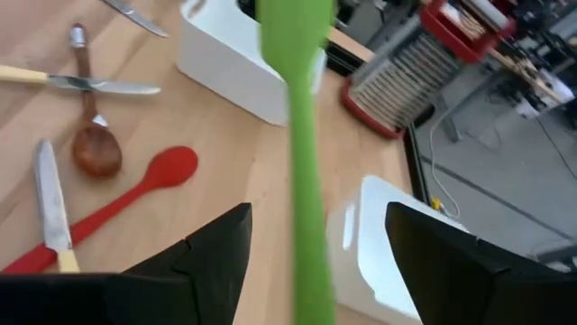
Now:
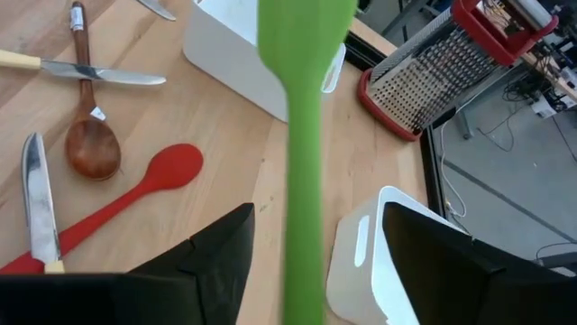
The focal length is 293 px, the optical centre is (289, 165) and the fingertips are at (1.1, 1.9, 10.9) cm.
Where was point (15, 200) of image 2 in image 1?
[29, 199]
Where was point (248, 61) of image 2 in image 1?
[239, 69]
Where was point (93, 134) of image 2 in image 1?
[96, 139]
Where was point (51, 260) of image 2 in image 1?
[64, 249]
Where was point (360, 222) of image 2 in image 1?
[346, 210]
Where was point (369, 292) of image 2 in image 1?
[355, 268]
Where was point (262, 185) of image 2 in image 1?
[254, 183]
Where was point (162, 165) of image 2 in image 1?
[160, 166]
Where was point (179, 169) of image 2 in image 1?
[176, 169]
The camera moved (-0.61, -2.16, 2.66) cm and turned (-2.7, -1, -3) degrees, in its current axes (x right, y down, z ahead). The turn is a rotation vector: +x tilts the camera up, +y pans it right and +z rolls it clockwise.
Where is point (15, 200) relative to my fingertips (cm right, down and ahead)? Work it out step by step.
Same point in image 1: (29, 199)
Lens distortion: small
Corrected for the turn = (29, 199) rotated by (2.7, 1, 3) degrees = (38, 171)
Disparity in y = 171 - 200 = -29 px
Pixels from centre = 171 - 165 = 6 px
Depth = (focal length * move down - pixels from centre * move ahead) / disparity = (293 * (-2.16) - 6 * 2.66) / (-29) = (-632.88 - 15.96) / (-29) = -648.84 / (-29) = 22.4 cm
Right of the camera ≈ -21.2 cm
Down from the camera ≈ 2.8 cm
Offset = (right, down, depth) - fingertips = (-21.2, 2.8, 22.4) - (1.1, 1.9, 10.9) = (-22.3, 0.9, 11.5) cm
Between the fingers? no
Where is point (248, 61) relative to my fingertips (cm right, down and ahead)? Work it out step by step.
Same point in image 1: (239, 69)
Lens distortion: small
Corrected for the turn = (239, 69) rotated by (2.7, 1, 3) degrees = (249, 51)
Disparity in y = 51 - 61 = -10 px
Pixels from centre = 51 - 165 = -114 px
Depth = (focal length * move down - pixels from centre * move ahead) / disparity = (293 * (-2.16) - (-114) * 2.66) / (-10) = (-632.88 - (-303.24)) / (-10) = -329.64 / (-10) = 33.0 cm
Right of the camera = (x - centre x) * depth / focal length = (248 - 289) * 33.0 / 293 = -4.6 cm
Down from the camera = (y - centre y) * depth / focal length = (61 - 165) * 33.0 / 293 = -11.7 cm
Offset = (right, down, depth) - fingertips = (-4.6, -11.7, 33.0) - (1.1, 1.9, 10.9) = (-5.7, -13.6, 22.1) cm
Between the fingers? no
